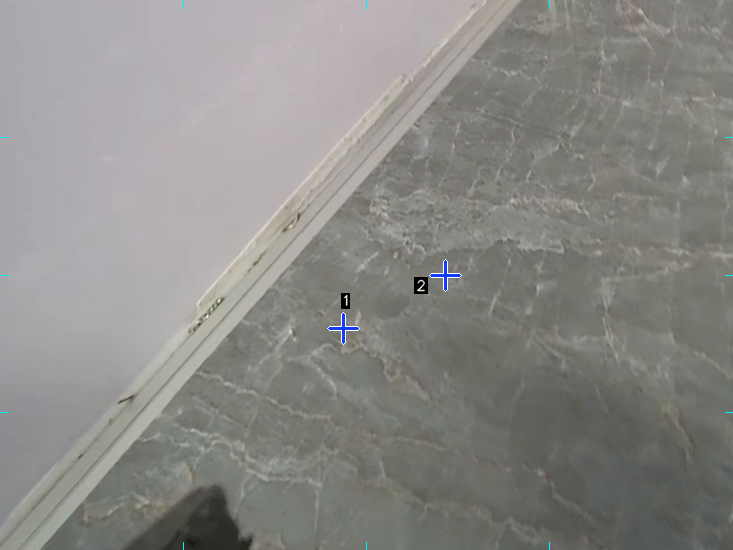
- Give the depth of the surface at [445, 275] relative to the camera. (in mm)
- 270 mm
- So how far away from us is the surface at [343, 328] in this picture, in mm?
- 274 mm
